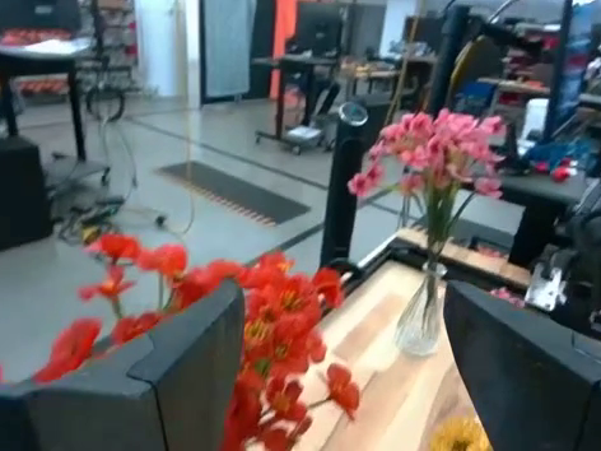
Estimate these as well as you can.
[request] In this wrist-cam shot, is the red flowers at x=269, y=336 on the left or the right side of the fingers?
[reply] left
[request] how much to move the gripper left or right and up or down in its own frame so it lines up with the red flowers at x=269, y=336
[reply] left 3.2cm, down 7.9cm
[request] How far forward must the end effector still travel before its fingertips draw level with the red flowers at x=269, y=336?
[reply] 9.5cm
